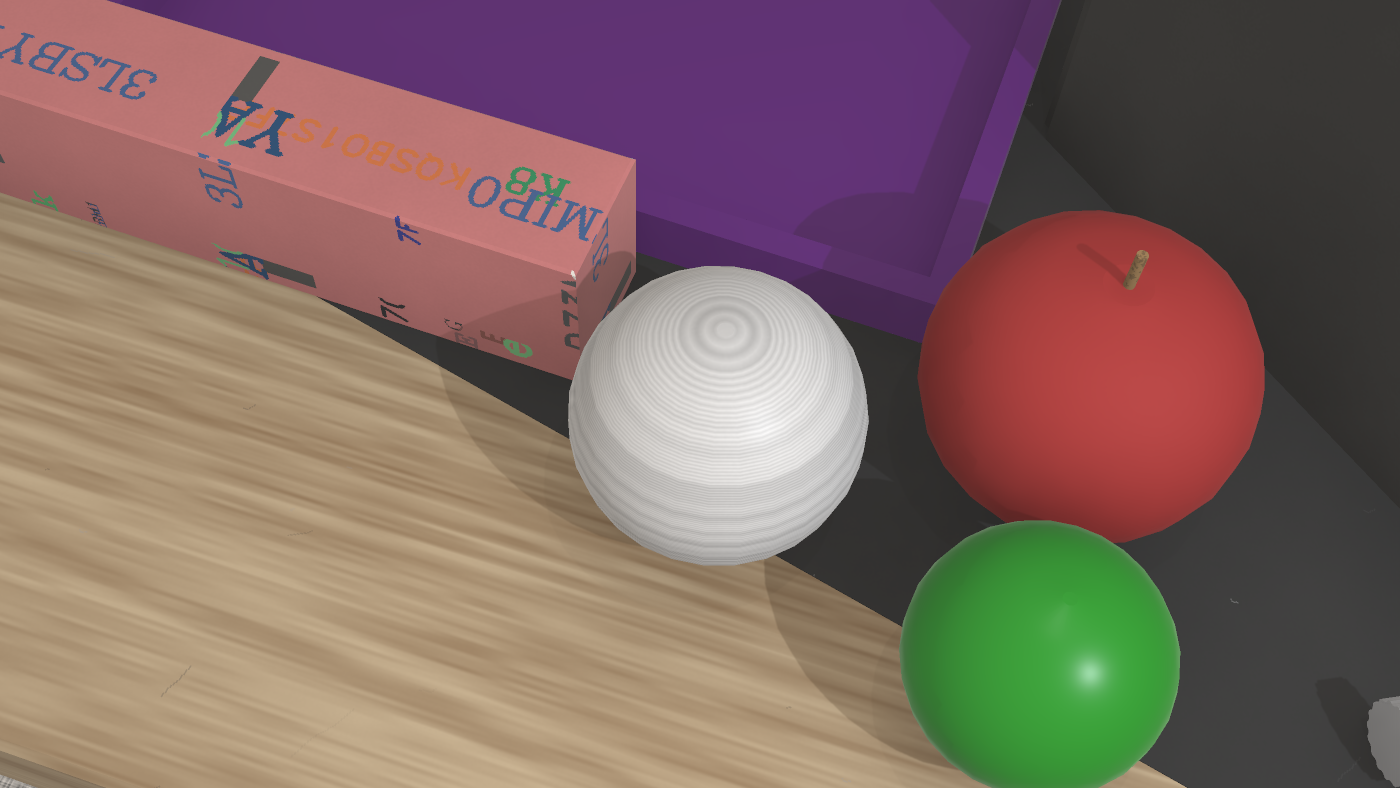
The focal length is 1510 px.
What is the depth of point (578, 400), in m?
0.323
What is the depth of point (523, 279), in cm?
35.1
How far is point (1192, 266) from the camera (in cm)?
32.2
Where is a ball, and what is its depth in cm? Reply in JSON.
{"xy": [1039, 657], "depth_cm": 28.7}
